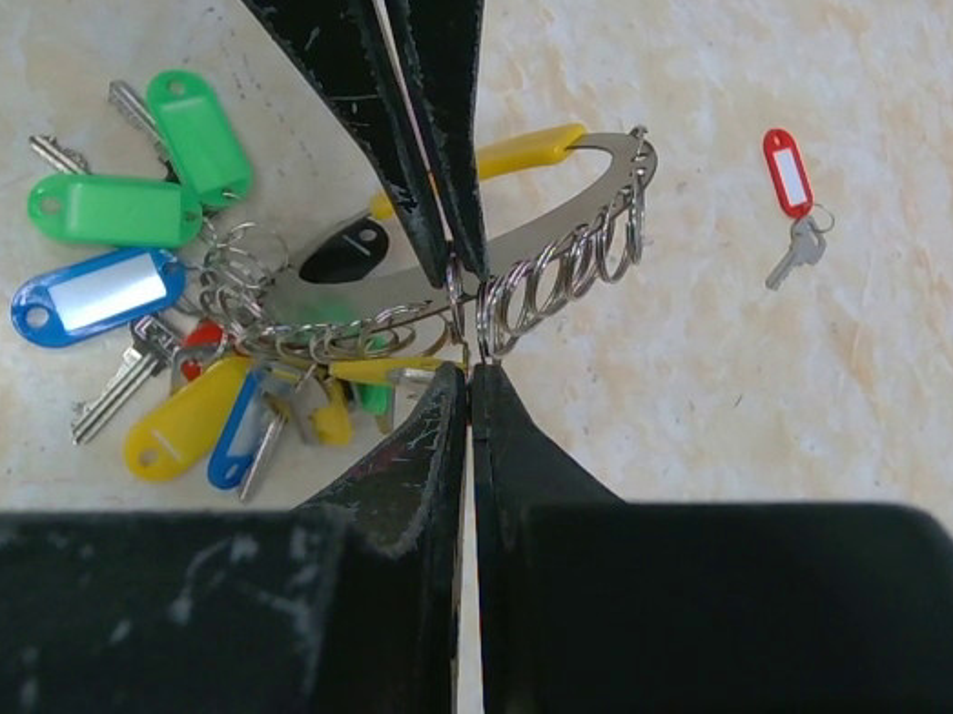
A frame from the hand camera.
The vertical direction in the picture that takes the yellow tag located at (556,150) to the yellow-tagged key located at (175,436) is down.
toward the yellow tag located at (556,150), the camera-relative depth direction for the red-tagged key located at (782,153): closer
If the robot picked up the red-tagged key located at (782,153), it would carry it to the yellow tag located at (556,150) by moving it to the left in the frame.
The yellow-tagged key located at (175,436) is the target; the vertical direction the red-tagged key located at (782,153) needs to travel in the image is down.
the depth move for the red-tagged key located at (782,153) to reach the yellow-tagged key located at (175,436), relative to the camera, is closer
